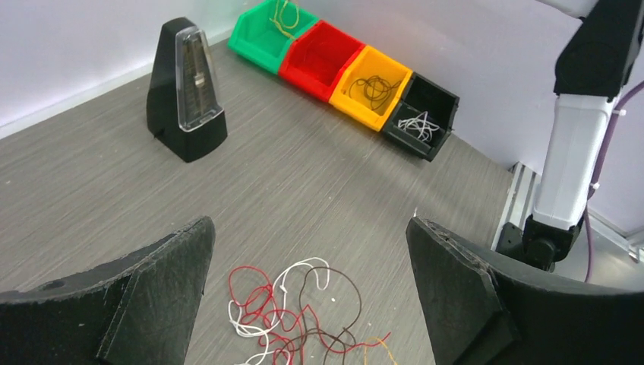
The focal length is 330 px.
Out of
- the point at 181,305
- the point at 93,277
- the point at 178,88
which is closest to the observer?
the point at 93,277

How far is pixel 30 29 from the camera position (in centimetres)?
44.5

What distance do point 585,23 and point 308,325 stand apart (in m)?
0.499

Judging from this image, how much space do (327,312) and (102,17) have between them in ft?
1.872

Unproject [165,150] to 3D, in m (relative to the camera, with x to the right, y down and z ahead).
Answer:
(-0.255, -0.054, 0.532)

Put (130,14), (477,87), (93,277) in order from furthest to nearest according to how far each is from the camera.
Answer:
(477,87) > (130,14) > (93,277)

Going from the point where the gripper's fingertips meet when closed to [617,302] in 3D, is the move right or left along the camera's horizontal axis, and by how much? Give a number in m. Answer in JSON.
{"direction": "right", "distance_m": 0.046}

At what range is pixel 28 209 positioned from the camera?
1.390 feet

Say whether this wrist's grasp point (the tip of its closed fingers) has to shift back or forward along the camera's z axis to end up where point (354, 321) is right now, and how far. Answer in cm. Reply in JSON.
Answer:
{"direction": "forward", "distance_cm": 31.4}

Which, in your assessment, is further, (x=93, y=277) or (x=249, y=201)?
(x=249, y=201)

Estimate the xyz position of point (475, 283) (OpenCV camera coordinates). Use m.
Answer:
(0.041, 0.027, 0.088)

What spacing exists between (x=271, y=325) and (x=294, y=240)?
128 millimetres

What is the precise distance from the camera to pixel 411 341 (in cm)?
47.1

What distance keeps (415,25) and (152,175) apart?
630 mm

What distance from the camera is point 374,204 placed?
59.3cm

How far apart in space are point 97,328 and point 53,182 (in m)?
0.505

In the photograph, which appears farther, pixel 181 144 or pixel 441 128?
pixel 441 128

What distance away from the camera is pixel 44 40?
1.529 ft

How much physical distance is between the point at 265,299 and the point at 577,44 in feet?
1.650

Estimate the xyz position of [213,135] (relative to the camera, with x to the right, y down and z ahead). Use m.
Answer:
(-0.178, -0.078, 0.538)

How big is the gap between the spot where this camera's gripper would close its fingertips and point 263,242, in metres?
0.360

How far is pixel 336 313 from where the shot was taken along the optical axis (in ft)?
1.519

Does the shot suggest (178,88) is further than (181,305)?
Yes

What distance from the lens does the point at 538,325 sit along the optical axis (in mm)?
64

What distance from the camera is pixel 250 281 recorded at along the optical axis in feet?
1.491

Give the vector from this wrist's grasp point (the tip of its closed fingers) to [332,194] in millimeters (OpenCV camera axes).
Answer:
(21, 1, 429)

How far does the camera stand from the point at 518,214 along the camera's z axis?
27.16 inches
